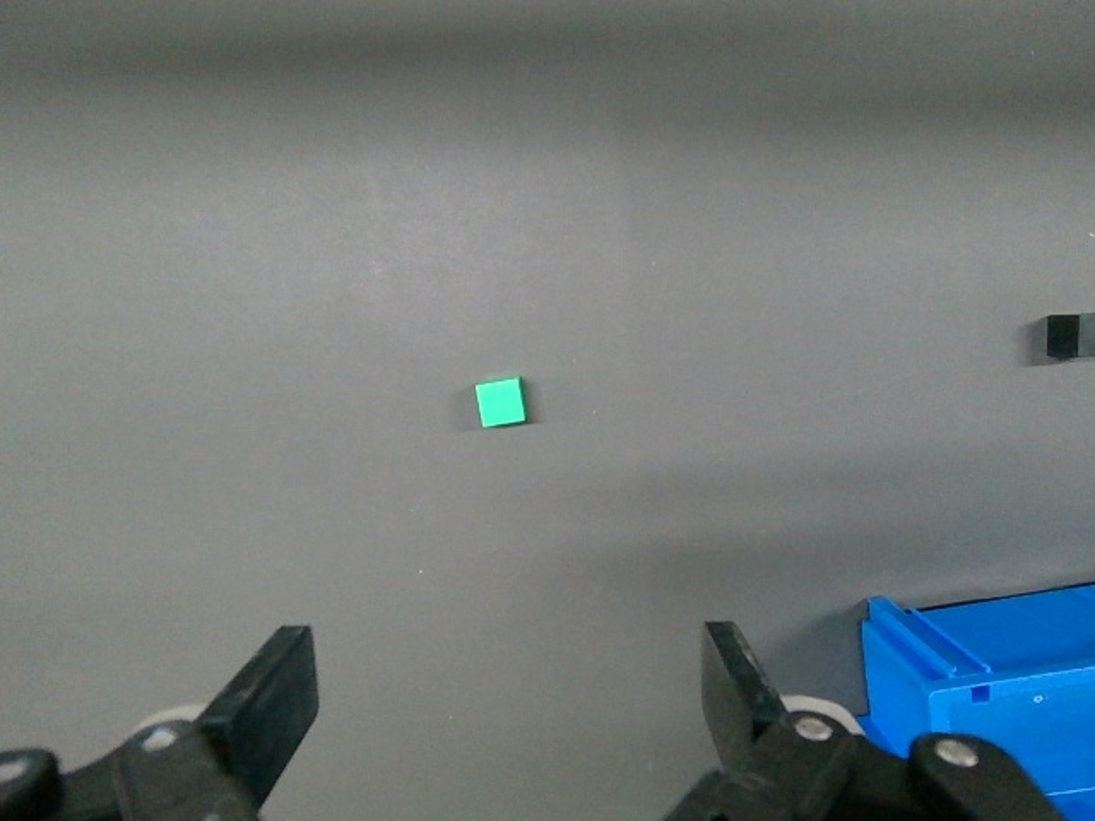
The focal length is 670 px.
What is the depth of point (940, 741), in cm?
10.0
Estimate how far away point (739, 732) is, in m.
0.119
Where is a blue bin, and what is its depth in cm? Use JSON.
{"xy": [993, 667], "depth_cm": 47.9}
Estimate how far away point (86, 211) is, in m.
0.552
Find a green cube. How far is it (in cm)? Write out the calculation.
Location: (500, 402)
Endpoints: (498, 378), (505, 427)
Size in the image = √((505 − 498)² + (427 − 378)²) = 49 px
Actual size ≈ 4.1 cm
Depth = focal length × actual size / size in the image = 670 × 4.1 / 49 = 56.1 cm
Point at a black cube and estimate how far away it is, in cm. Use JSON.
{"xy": [1063, 337], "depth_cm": 55.3}
